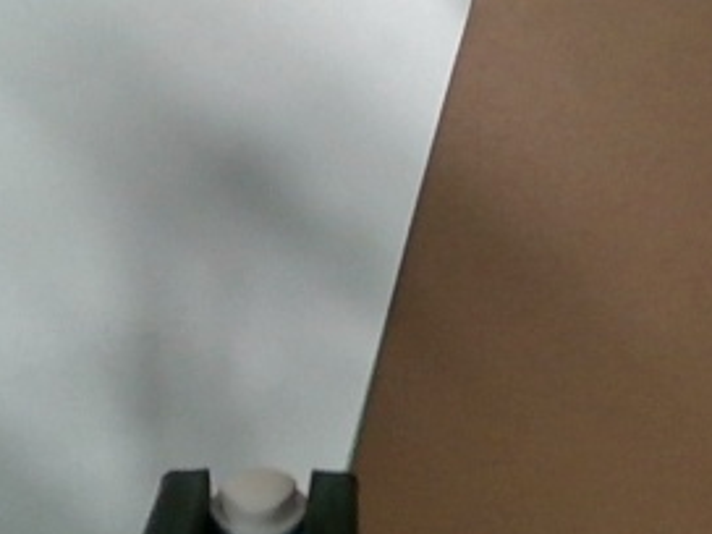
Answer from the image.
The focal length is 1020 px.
### From this vantage point, how far off is the spot at pixel (x=462, y=189)? Reply in plain English.
The distance from the camera to the spot at pixel (x=462, y=189) comes out to 34.4cm.

### At what distance from the camera does the spot at pixel (x=475, y=433) appear? Reply in plain English.
The range from the camera to the spot at pixel (x=475, y=433) is 36.9cm.

### Could you estimate how far the spot at pixel (x=613, y=74) is from the camera? Reply in plain English.
The spot at pixel (x=613, y=74) lies at roughly 33.7cm from the camera.

### Quick one: depth of the spot at pixel (x=195, y=362)? Reply in plain English.
The spot at pixel (x=195, y=362) sits 35.3cm from the camera.

### How far away does the spot at pixel (x=650, y=425) sit from the point where this was shot? Reply in plain English.
From where the picture was taken, the spot at pixel (x=650, y=425) is about 37.3cm away.

### Give me the depth of the spot at pixel (x=558, y=158). Reply in plain English.
Along the camera's viewing axis, the spot at pixel (x=558, y=158) is 34.4cm out.

### What's the distance from my viewpoint to the spot at pixel (x=514, y=176)? Reply in plain English.
The distance from the camera to the spot at pixel (x=514, y=176) comes out to 34.4cm.

### Measure the spot at pixel (x=475, y=433) to the spot at pixel (x=514, y=176), straight line. Reply in plain English.
Measured in 3D, the distance from the spot at pixel (x=475, y=433) to the spot at pixel (x=514, y=176) is 9.4cm.

